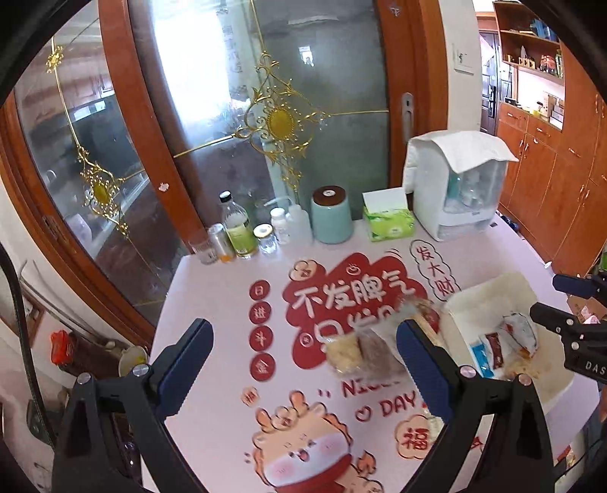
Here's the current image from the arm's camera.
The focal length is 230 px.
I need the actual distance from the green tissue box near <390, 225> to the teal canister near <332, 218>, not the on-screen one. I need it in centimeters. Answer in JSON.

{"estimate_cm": 16.0}

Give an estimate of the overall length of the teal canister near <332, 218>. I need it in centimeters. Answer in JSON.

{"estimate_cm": 15.6}

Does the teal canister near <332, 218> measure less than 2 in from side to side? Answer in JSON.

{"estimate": false}

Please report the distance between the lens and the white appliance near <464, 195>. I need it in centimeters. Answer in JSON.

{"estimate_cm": 48.0}

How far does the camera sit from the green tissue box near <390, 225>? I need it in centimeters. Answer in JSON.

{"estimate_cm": 58.3}

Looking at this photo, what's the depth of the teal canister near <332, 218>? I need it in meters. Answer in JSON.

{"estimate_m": 0.582}

